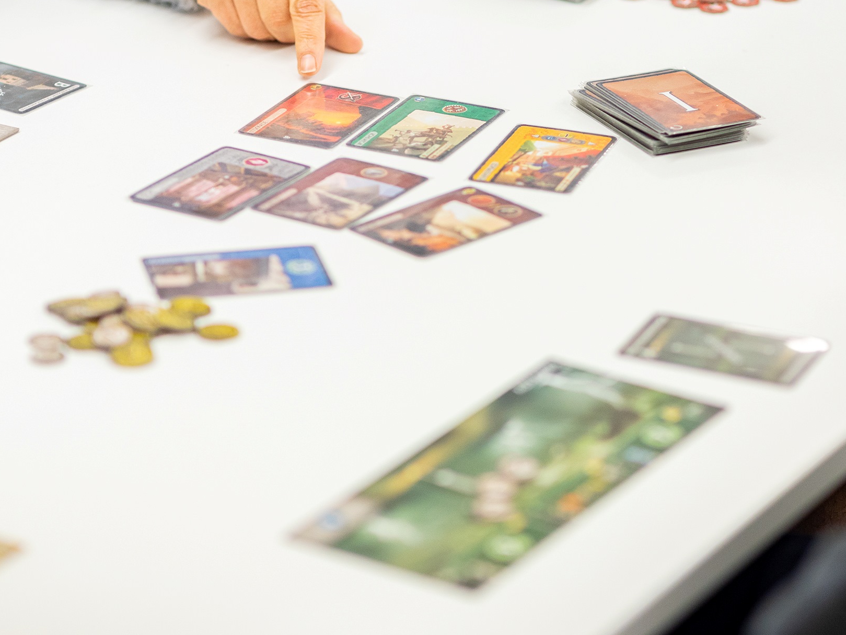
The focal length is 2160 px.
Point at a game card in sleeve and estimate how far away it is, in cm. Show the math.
Position in the image: (447, 222)
Edges: (353, 231), (540, 215)
Apparent span = sqrt((540 - 353)**2 + (231 - 215)**2) = 188 px
True span ~ 8.6 cm
Distance from the camera = focal length * true span / apparent span = 2160 * 8.6 / 188 = 98.8 cm
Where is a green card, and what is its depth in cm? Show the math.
Position in the image: (509, 475)
Edges: (301, 537), (719, 407)
Apparent span = sqrt((719 - 301)**2 + (537 - 407)**2) = 438 px
True span ~ 17.0 cm
Distance from the camera = focal length * true span / apparent span = 2160 * 17.0 / 438 = 83.8 cm
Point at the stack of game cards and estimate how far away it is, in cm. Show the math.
Position in the image: (666, 111)
Edges: (572, 96), (755, 123)
Apparent span = sqrt((755 - 572)**2 + (123 - 96)**2) = 185 px
True span ~ 9.1 cm
Distance from the camera = focal length * true span / apparent span = 2160 * 9.1 / 185 = 106.2 cm
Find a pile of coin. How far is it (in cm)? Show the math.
Position in the image: (124, 327)
Edges: (29, 339), (238, 329)
Apparent span = sqrt((238 - 29)**2 + (339 - 329)**2) = 209 px
True span ~ 8.9 cm
Distance from the camera = focal length * true span / apparent span = 2160 * 8.9 / 209 = 92.0 cm
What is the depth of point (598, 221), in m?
0.993
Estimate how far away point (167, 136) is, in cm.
108.6
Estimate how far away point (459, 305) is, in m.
0.938
